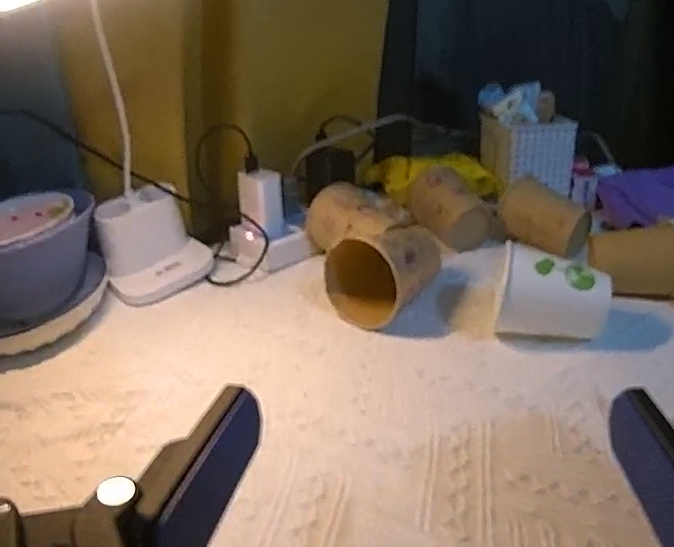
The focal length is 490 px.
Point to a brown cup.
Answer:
(381, 273)

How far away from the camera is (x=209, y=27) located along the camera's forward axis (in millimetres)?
431

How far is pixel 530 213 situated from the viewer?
0.456 m

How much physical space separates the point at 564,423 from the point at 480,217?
252 mm

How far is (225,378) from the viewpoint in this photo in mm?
325

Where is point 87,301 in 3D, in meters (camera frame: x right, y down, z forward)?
(-0.215, 0.024, 0.373)

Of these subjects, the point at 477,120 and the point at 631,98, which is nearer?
the point at 477,120

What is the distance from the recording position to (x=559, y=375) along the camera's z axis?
11.95 inches

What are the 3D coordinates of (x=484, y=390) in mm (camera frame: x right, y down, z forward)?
(95, 78, 301)

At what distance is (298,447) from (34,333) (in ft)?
0.781

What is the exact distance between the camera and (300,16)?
1.457 ft

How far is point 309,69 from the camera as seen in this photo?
0.483 m

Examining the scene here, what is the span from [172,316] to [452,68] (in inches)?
19.66

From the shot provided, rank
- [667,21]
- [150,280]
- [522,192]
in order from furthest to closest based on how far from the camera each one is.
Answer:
[667,21] → [522,192] → [150,280]

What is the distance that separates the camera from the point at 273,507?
0.230 metres

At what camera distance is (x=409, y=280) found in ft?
1.179

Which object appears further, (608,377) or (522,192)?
(522,192)

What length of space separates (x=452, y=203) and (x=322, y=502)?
328mm
